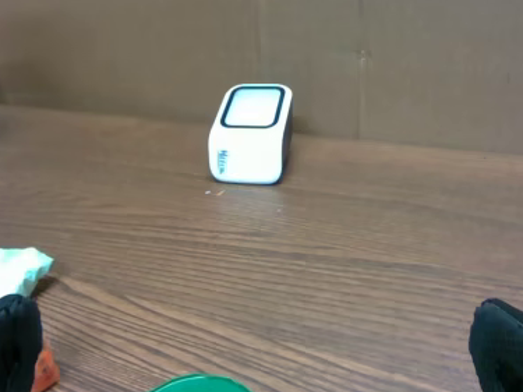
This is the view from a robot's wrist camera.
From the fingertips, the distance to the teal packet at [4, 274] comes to 35.2 cm.
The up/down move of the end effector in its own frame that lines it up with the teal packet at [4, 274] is 17.3 cm down.
